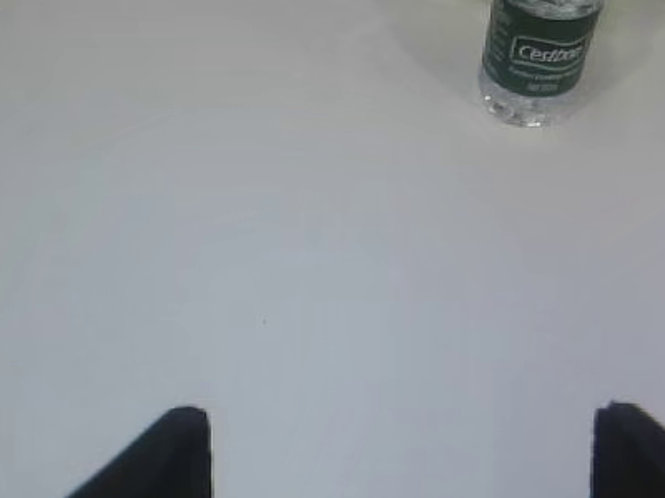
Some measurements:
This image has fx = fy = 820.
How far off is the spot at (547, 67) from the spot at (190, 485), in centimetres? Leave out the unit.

38.7

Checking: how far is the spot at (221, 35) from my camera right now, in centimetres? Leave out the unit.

53.8

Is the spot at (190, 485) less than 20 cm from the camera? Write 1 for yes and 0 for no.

1

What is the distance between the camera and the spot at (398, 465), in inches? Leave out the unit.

14.0

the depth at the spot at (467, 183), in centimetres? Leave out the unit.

45.7

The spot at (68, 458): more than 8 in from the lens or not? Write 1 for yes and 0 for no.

1

